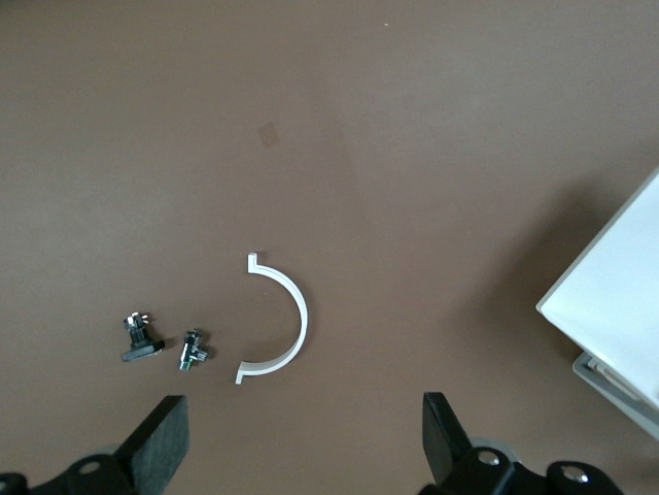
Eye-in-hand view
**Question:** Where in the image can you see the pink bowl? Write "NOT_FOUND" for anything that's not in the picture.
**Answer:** NOT_FOUND

**Question:** Locate the table with one point. Write "NOT_FOUND" for anything that's not in the picture.
**Answer:** (307, 432)

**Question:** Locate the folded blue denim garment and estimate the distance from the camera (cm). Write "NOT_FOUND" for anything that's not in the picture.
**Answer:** NOT_FOUND

